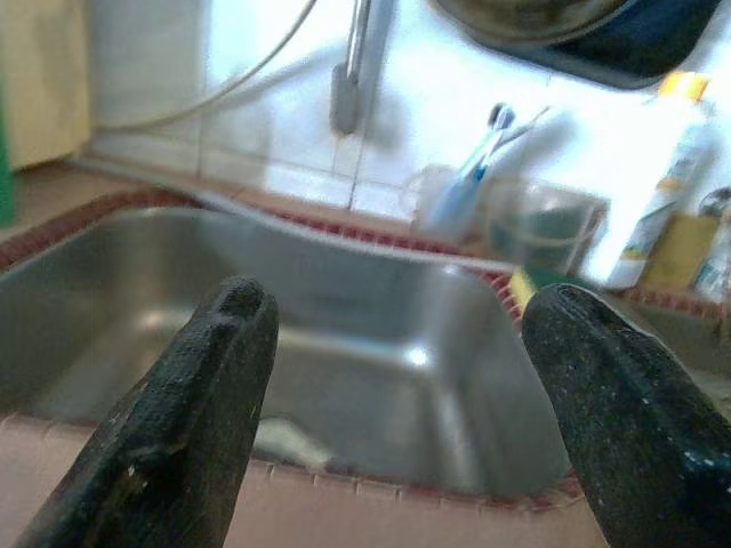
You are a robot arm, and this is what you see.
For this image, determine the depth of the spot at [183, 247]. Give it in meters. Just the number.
0.49

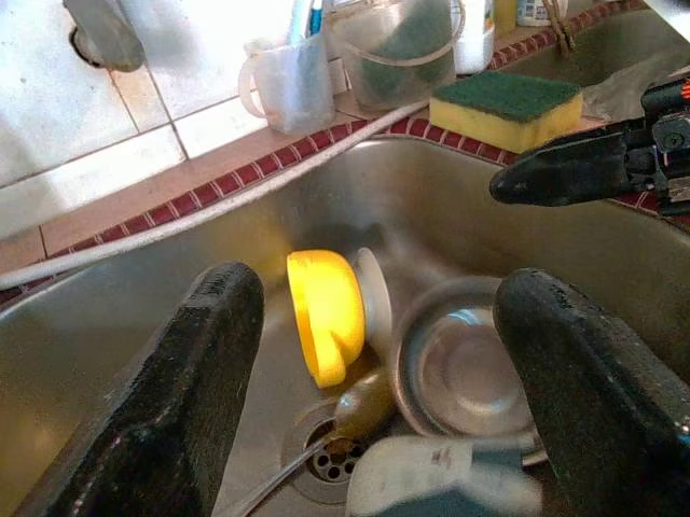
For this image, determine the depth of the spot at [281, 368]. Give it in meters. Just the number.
0.40

